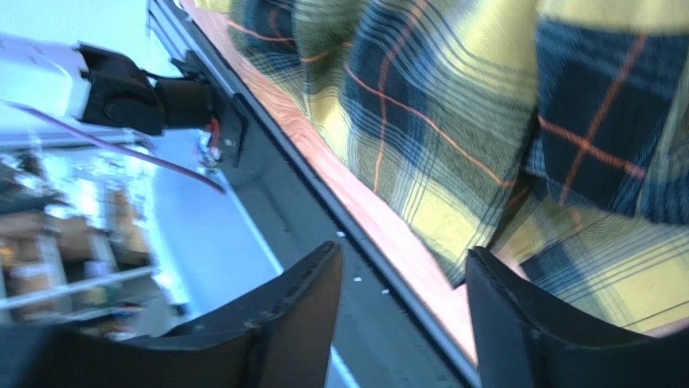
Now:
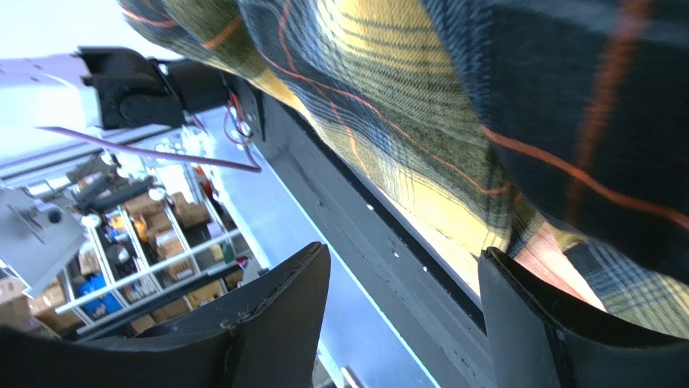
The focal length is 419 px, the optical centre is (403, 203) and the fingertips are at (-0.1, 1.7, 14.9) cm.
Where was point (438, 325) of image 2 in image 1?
[387, 345]
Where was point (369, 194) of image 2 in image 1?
[340, 222]
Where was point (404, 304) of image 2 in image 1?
[355, 328]
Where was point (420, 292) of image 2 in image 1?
[374, 314]
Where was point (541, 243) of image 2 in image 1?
[507, 256]
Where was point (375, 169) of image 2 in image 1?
[389, 181]
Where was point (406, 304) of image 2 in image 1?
[357, 328]
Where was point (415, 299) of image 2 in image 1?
[368, 322]
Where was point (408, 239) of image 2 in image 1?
[372, 265]
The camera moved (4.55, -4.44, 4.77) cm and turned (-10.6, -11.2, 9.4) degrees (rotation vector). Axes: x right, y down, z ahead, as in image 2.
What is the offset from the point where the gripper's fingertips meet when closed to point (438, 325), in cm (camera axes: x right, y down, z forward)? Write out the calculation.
In image 1: (387, 345)
Lens distortion: small
Without the rotation = (387, 345) rotated by (10.6, 11.2, -9.4) degrees = (485, 259)
Parallax in y = 259 - 325 = -66 px
Pixels from centre = 259 - 203 = 56 px
Depth = (focal length × move down - pixels from centre × move ahead) / parallax = (419 × (-4.44) - 56 × 4.77) / (-66) = (-1860.36 - 267.12) / (-66) = -2127.48 / (-66) = 32.2 cm
Right of the camera = (x - centre x) × depth / focal length = (438 - 403) × 32.2 / 419 = 2.7 cm
Down from the camera = (y - centre y) × depth / focal length = (325 - 203) × 32.2 / 419 = 9.4 cm
Offset = (right, down, depth) - fingertips = (2.7, 9.4, 32.2) - (-0.1, 1.7, 14.9) = (2.8, 7.7, 17.3) cm
Between the fingers? no
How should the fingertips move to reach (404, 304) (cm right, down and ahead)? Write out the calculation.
In image 1: (355, 328)
Lens distortion: small
Without the rotation = (355, 328) rotated by (10.6, 11.2, -9.4) degrees = (451, 247)
Parallax in y = 247 - 304 = -57 px
Pixels from centre = 247 - 203 = 44 px
Depth = (focal length × move down - pixels from centre × move ahead) / parallax = (419 × (-4.44) - 44 × 4.77) / (-57) = (-1860.36 - 209.88) / (-57) = -2070.24 / (-57) = 36.3 cm
Right of the camera = (x - centre x) × depth / focal length = (404 - 403) × 36.3 / 419 = 0.1 cm
Down from the camera = (y - centre y) × depth / focal length = (304 - 203) × 36.3 / 419 = 8.8 cm
Offset = (right, down, depth) - fingertips = (0.1, 8.8, 36.3) - (-0.1, 1.7, 14.9) = (0.2, 7.1, 21.4) cm
Between the fingers? no
